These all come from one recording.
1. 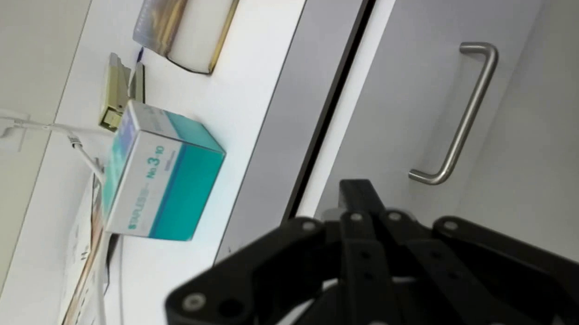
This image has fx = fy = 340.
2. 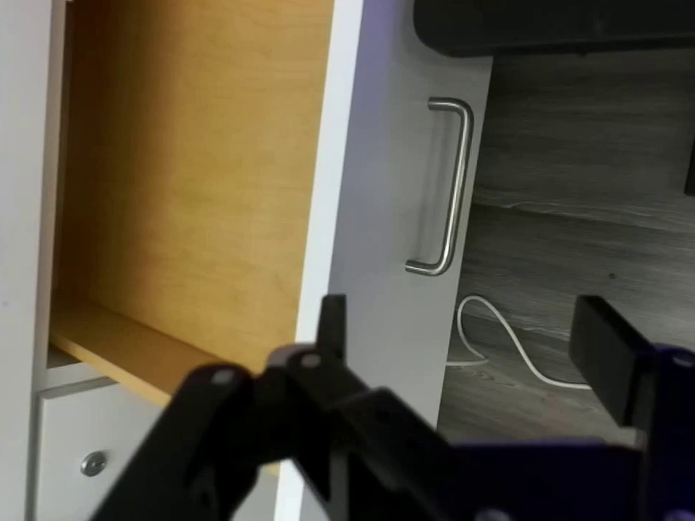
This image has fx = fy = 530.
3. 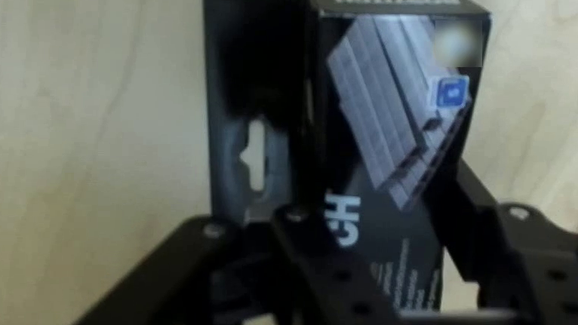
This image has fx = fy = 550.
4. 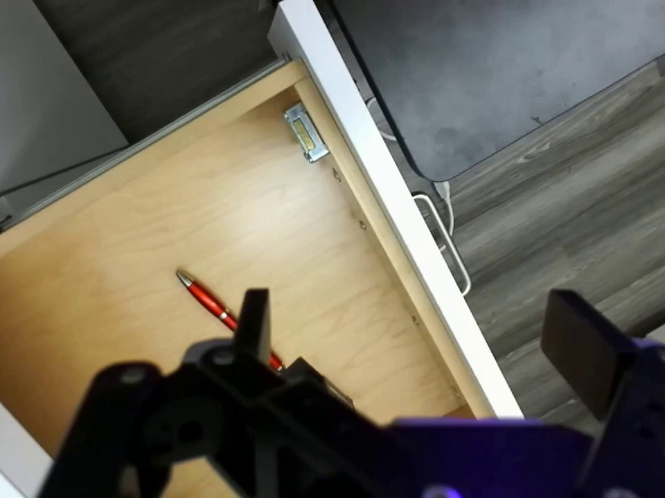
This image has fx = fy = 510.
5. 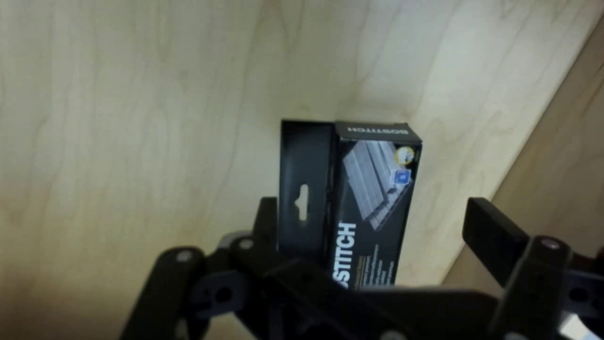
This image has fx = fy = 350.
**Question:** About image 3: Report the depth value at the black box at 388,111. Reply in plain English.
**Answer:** Looks like 0.129 m.

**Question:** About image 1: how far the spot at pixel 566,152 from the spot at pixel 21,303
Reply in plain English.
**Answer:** Close to 0.960 m.

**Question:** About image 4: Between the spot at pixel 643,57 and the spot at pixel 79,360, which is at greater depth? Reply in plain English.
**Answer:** My answer is the spot at pixel 79,360.

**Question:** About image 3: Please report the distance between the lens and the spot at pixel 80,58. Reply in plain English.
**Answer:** It's roughly 0.167 m from the lens.

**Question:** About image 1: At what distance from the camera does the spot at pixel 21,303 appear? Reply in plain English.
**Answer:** 0.733 m.

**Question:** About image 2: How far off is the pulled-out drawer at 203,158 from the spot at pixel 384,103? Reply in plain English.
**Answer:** Somewhere around 0.251 m.

